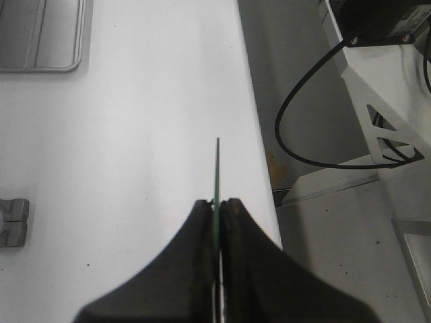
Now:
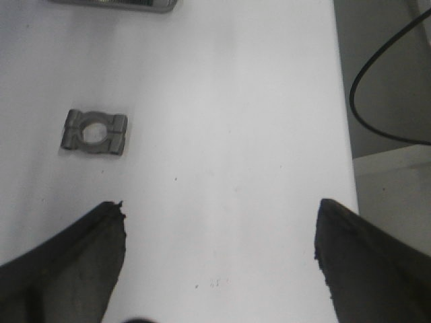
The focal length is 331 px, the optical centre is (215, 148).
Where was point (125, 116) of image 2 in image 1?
[25, 200]
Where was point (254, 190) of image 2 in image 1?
hidden
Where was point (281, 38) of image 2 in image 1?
[197, 90]
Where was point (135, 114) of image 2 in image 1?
[37, 194]
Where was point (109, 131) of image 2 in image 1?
[6, 220]
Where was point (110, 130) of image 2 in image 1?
[7, 219]
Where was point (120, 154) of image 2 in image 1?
[21, 245]
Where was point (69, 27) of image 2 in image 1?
out of view
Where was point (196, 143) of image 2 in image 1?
[112, 219]
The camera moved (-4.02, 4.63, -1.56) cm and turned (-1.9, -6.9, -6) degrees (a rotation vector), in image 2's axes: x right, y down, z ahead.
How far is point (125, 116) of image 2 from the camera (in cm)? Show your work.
In image 1: (25, 200)
Lens distortion: small
Without the rotation = (25, 200) rotated by (1.9, 6.9, 6) degrees = (72, 169)
Shift in x = 72 - 125 = -53 px
Pixels from centre = 72 - 215 = -143 px
Depth = (focal length * move right - pixels from centre * move ahead) / shift = (331 * (-4.02) - (-143) * (-1.56)) / (-53) = (-1330.62 - 223.08) / (-53) = -1553.7 / (-53) = 29.3 cm
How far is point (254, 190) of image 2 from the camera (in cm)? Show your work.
In image 1: hidden, so can't triangulate
Depth ~ 29.2 cm
